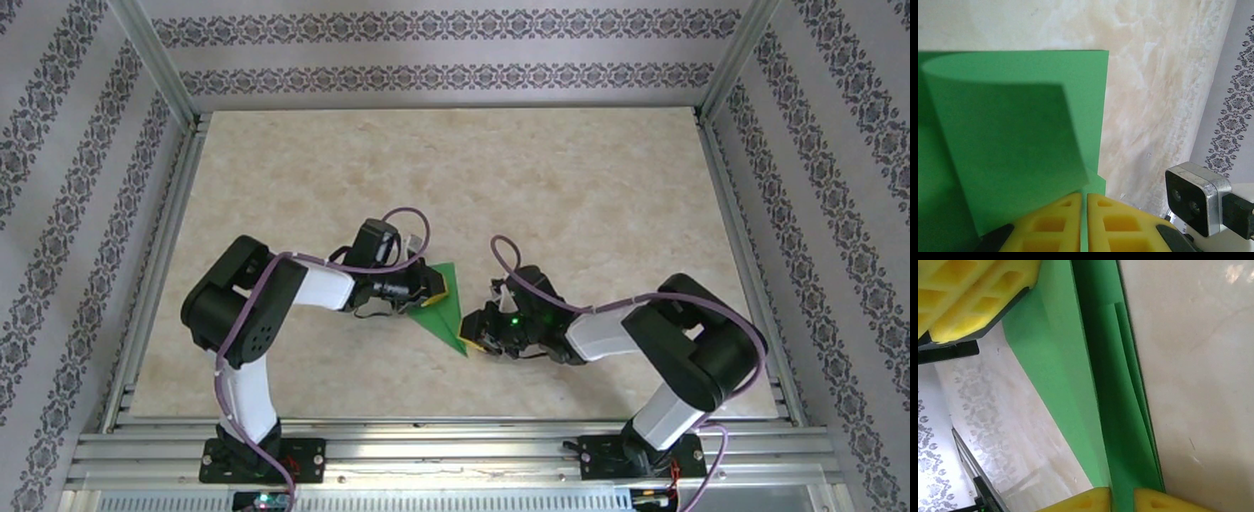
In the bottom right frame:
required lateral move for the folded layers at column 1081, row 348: Left.
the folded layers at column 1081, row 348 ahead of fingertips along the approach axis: 1.9 cm.
